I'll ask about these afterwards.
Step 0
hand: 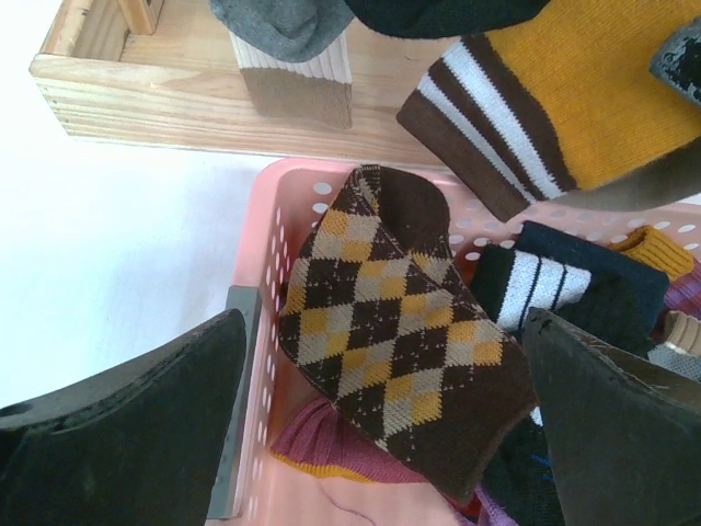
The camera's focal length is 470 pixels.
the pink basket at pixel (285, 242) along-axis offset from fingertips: 3 inches
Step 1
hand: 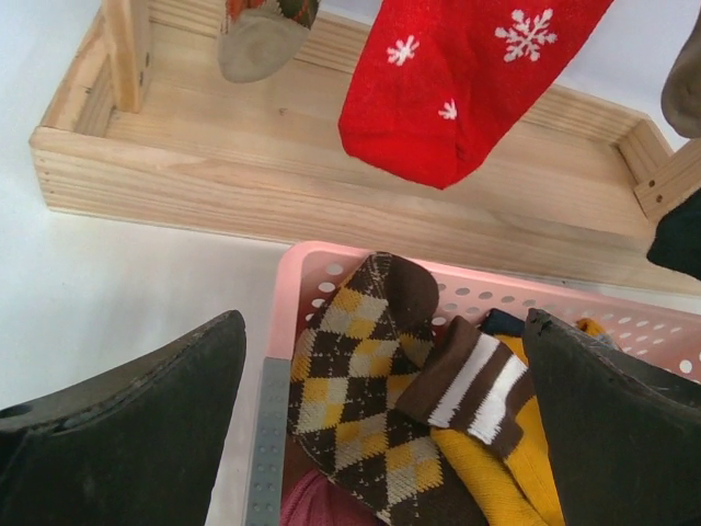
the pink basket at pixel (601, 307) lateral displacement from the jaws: right by 5 inches
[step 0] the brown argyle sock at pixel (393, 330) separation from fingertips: 3 inches
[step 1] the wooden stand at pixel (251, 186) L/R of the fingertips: left
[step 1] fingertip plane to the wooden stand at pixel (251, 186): 5 inches
